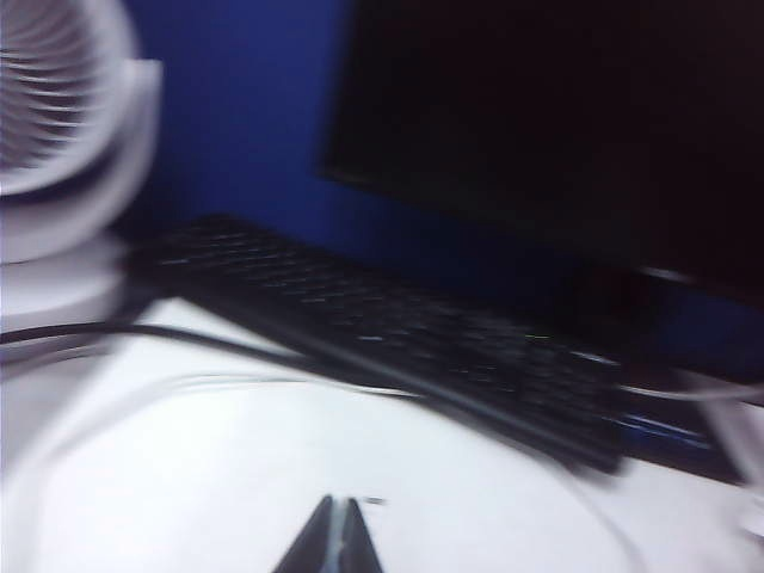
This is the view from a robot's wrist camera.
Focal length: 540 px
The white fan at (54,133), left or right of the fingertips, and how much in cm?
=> left 22.7
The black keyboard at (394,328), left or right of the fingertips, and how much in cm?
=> right 0.8
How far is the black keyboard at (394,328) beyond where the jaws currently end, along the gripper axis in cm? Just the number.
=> 32.7
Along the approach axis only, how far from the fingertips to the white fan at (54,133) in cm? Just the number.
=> 31.4
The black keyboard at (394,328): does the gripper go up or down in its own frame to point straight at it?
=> down
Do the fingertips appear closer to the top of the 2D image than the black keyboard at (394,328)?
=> no
